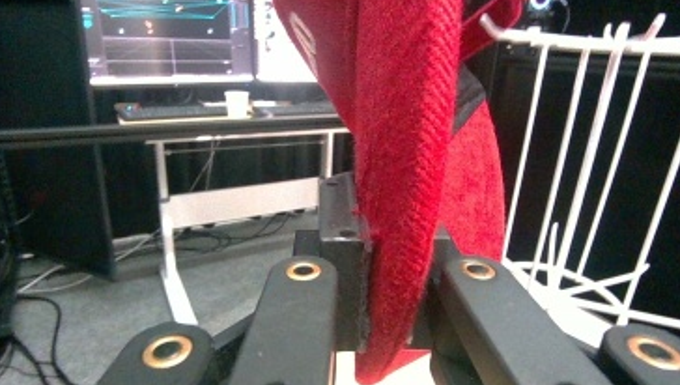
Prompt: What's the depth of the spot at <10, 165> in this frame? Roughly is fine.
Response: 1.6 m

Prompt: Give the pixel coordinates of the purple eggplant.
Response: I can't find the purple eggplant in this picture.

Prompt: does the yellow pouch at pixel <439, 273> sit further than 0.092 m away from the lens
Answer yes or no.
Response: I can't tell, because I don't see any yellow pouch.

Prompt: The spot at <206, 148> — depth? Roughly is fine.
Response: 1.9 m

Prompt: Where in the image can you see the red fabric?
Response: <419, 157>

